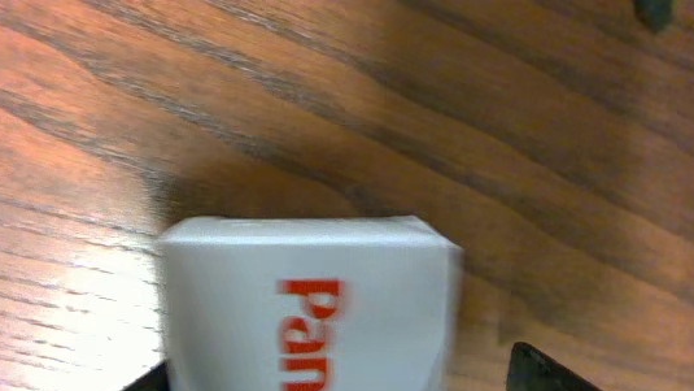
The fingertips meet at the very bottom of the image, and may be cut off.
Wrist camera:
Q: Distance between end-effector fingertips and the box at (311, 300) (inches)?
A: 1.1 inches
